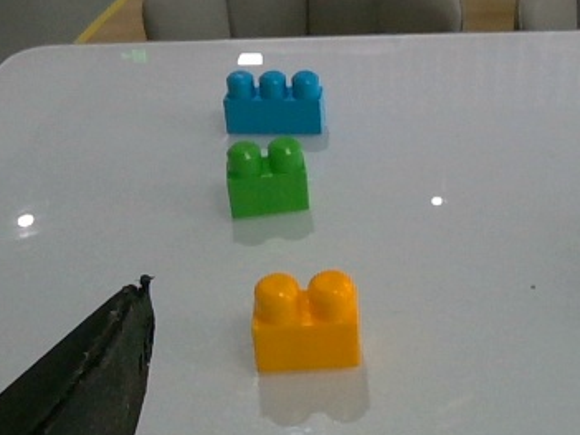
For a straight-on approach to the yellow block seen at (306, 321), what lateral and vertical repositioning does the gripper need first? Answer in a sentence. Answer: It needs 3.0 centimeters left and 21.7 centimeters down.
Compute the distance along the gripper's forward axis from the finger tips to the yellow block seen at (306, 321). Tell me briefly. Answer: Around 20.2 centimeters forward.
